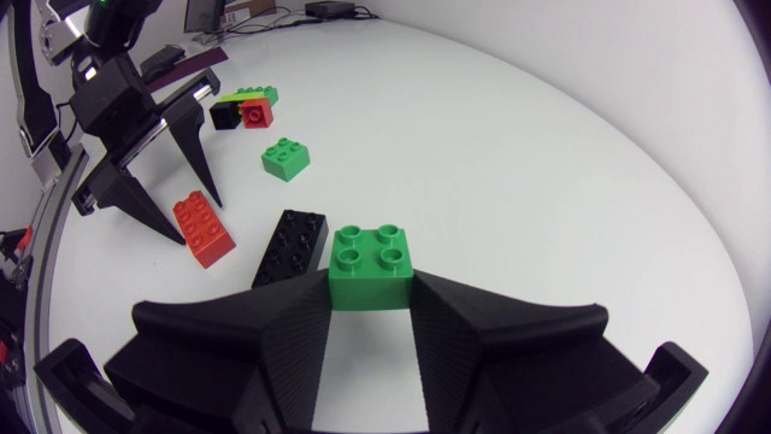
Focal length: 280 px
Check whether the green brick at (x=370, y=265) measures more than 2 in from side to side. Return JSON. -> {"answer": false}
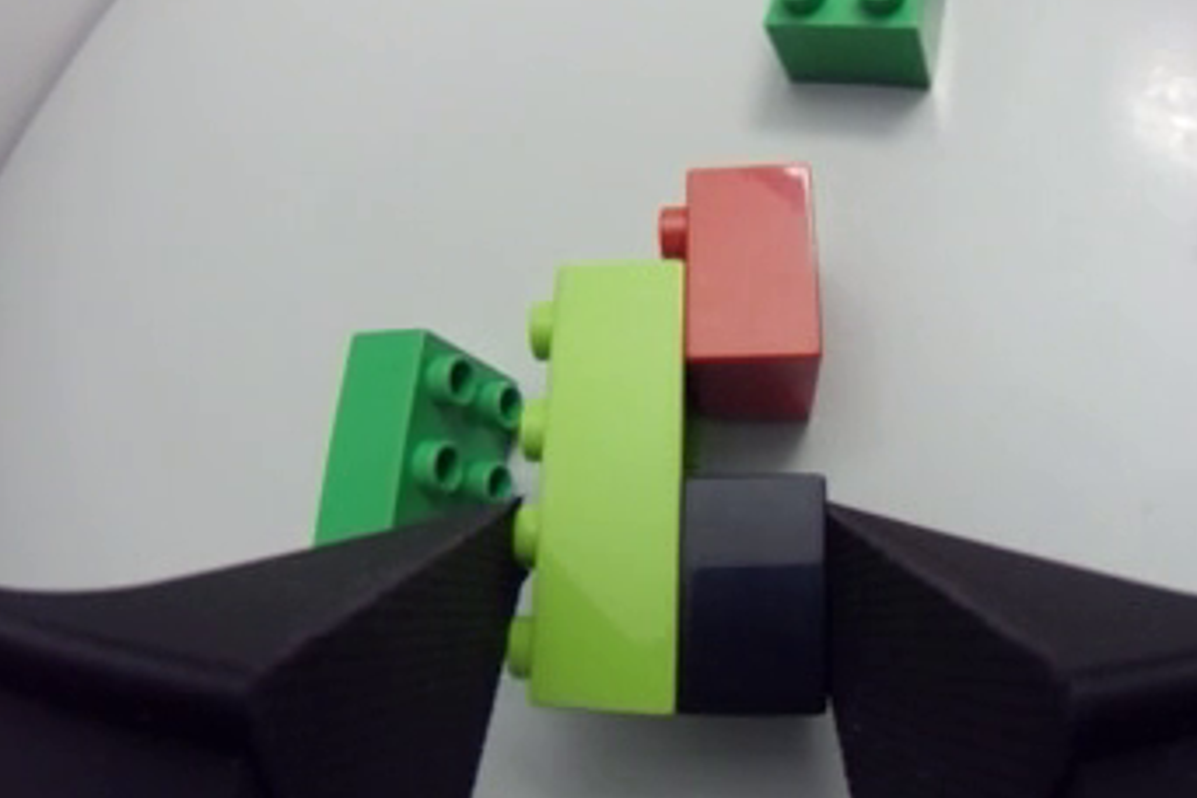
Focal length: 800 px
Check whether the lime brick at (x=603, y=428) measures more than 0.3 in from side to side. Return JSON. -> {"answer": true}
